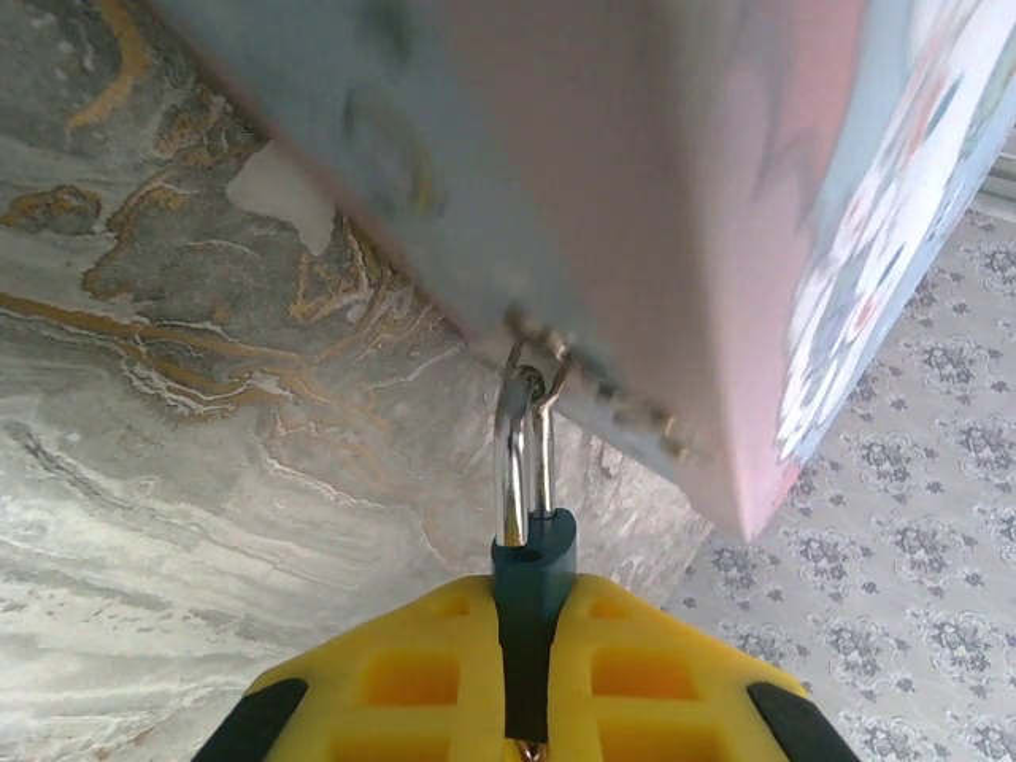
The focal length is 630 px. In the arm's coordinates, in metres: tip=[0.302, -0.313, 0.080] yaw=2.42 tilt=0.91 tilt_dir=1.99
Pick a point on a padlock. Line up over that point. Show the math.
Padlock: pixel (532, 580)
Spot straight below the gripper: (278, 413)
Gap right in the image ≈ -0.003 m
Gap up in the image ≈ 0.019 m (measured in the arm's xy plane; from this camera angle, the point appears below the landing spot)
Image right, in the arm's axes = (cos(yaw), sin(yaw)) = (cos(2.42), sin(2.42)) = (-0.751, 0.661)
Image up, in the arm's axes = (-sin(yaw), cos(yaw)) = (-0.661, -0.751)
Move = gap right · image right + gap up · image up = -0.003 · (-0.751, 0.661) + 0.019 · (-0.661, -0.751) = (-0.010, -0.016) m
Target = tip + move = (0.302, -0.313) + (-0.010, -0.016) = (0.292, -0.329) m
Distance to move = √((-0.010)² + (-0.016)²) = 0.019 m
Lined up already (within 0.02 m)? 0.019 < 0.02, so yes
